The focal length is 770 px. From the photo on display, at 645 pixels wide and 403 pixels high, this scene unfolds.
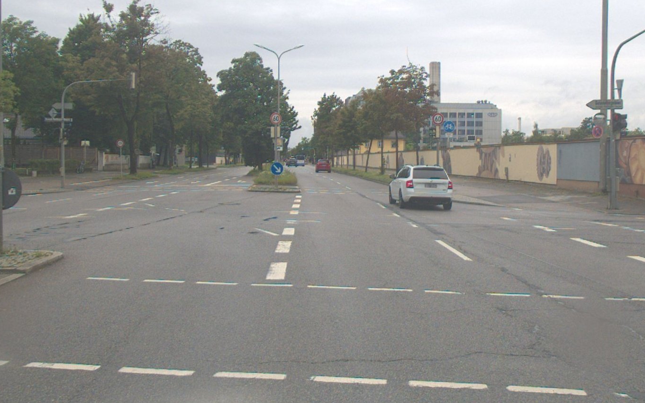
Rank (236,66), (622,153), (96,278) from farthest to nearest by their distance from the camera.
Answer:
(236,66), (622,153), (96,278)

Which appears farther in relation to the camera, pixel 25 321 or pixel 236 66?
pixel 236 66

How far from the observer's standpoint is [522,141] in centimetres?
4382

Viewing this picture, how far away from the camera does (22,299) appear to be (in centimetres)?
821

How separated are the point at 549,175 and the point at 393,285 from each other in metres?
31.9

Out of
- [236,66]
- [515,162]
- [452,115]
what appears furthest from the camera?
[236,66]

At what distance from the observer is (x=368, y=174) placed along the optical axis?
6698cm

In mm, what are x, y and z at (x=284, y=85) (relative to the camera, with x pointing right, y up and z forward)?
(-3802, 10989, 75155)

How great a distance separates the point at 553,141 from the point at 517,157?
255 inches

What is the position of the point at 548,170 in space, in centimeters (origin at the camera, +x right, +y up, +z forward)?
(1175, 155, 3961)

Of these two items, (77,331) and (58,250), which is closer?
(77,331)

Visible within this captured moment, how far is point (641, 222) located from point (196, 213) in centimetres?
1225

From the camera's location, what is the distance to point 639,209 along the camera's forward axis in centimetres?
2581

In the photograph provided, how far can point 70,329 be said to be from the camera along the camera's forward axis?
22.7 feet

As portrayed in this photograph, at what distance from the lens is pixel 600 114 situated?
26362mm

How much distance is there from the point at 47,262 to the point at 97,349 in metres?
4.67

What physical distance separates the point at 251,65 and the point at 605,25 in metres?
45.3

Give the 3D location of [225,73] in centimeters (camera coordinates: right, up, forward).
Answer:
(-920, 1165, 7265)

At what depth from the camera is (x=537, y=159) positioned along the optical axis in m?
41.5

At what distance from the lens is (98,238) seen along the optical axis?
47.9 ft

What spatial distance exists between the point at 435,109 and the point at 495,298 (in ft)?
123

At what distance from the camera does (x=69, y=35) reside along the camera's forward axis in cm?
7668

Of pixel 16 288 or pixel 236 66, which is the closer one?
pixel 16 288
